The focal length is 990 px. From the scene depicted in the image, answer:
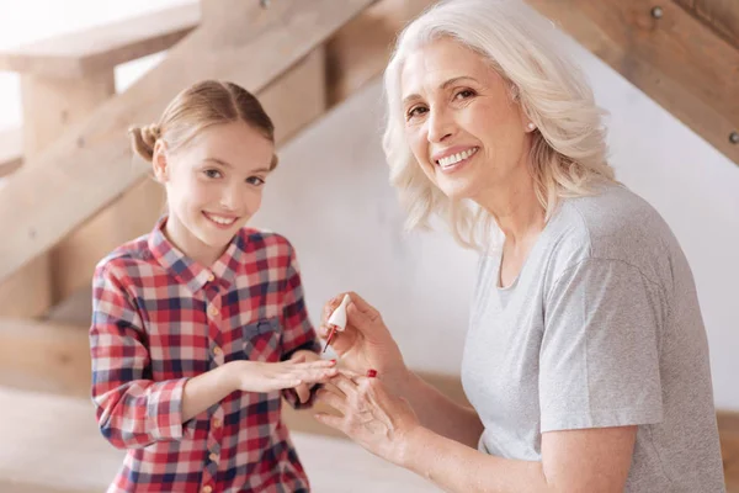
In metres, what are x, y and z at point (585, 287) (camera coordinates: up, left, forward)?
(-0.06, -0.30, 1.39)

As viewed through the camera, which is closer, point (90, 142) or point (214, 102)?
point (214, 102)

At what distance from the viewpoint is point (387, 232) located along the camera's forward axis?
132 inches

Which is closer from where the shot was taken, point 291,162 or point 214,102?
point 214,102

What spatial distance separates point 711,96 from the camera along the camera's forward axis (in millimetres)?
2410

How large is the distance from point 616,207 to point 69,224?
81.9 inches

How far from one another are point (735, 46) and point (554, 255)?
4.24ft

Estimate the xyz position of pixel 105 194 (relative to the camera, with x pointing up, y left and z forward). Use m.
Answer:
(0.16, 0.80, 3.00)

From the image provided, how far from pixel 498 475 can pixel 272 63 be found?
5.14ft

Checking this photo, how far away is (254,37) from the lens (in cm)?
275

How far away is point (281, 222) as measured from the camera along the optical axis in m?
3.50

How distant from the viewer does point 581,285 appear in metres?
1.40

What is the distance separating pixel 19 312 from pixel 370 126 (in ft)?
4.69

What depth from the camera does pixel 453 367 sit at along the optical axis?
3375 millimetres

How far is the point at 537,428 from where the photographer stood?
1562 mm

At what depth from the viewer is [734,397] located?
3016mm

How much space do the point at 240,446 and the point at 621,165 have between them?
1.69 metres

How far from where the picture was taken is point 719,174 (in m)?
2.89

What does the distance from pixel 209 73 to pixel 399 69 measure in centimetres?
123

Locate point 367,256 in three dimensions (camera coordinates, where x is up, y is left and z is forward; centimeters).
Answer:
(-4, 1, 341)

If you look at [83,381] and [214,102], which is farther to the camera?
[83,381]
